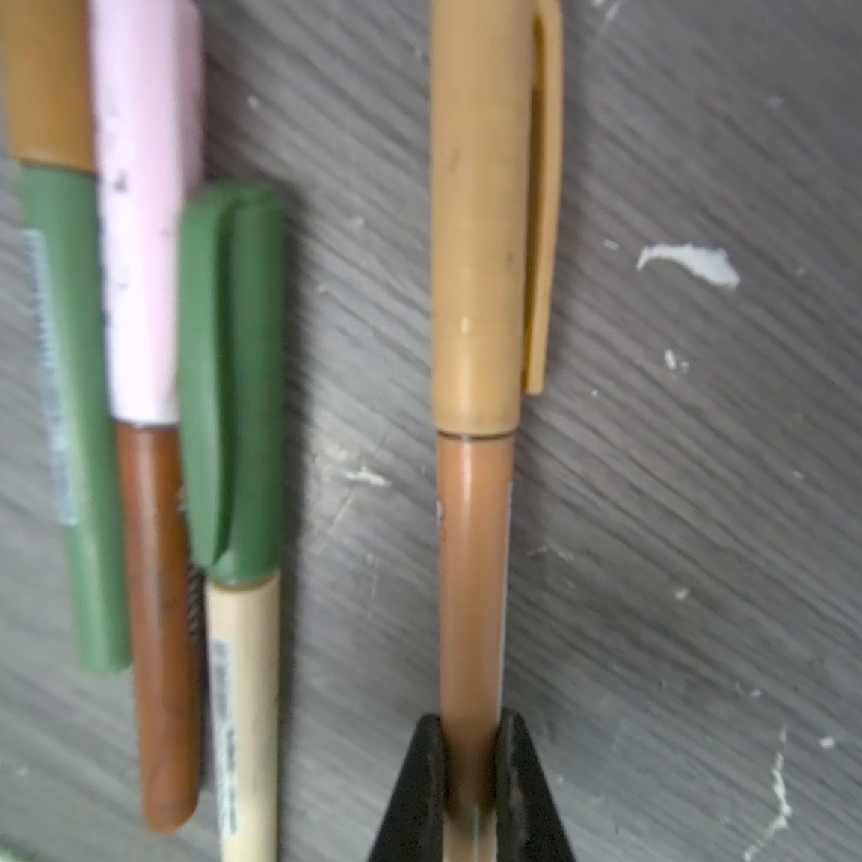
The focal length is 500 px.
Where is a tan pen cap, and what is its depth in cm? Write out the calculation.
Position in the image: (40, 28)
Edges: (1, 89), (90, 84)
Size in pixels = sqrt((90 - 1)**2 + (89 - 84)**2) = 89 px
Real size ~ 1.2 cm
Distance from the camera = focal length * real size / size in pixels = 500 * 1.2 / 89 = 6.7 cm
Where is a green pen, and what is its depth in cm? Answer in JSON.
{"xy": [229, 244], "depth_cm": 6.9}
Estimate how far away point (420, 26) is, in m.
0.073
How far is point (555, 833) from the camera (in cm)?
6.5
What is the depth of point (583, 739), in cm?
10.1
